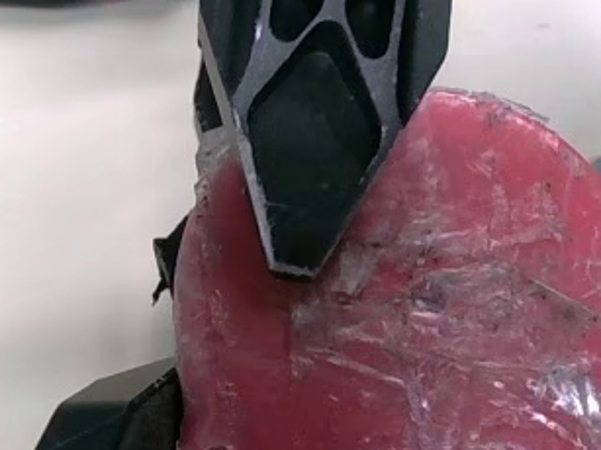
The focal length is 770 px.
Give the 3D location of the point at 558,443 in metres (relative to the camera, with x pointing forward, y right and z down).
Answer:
(0.086, 0.030, 0.025)

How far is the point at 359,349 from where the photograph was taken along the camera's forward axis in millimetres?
89

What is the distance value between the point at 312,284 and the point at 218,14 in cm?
3.1

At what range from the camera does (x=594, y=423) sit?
87 mm

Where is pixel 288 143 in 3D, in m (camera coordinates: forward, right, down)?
(0.085, -0.001, -0.009)

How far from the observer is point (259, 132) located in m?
0.084

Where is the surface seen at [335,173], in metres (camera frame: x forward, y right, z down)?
(0.087, 0.004, -0.006)

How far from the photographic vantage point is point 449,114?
0.321 ft

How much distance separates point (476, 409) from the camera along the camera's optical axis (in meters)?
0.087

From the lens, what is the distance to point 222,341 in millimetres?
90

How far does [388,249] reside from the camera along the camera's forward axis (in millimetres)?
92

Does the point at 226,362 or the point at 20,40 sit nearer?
the point at 226,362

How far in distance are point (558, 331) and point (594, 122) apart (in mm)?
214

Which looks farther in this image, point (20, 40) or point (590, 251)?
point (20, 40)

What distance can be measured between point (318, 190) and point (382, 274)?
13 millimetres

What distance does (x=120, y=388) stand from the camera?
0.091 metres

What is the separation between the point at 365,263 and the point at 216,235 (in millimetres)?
18

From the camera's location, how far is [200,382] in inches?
3.50

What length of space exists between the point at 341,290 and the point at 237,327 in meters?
0.013
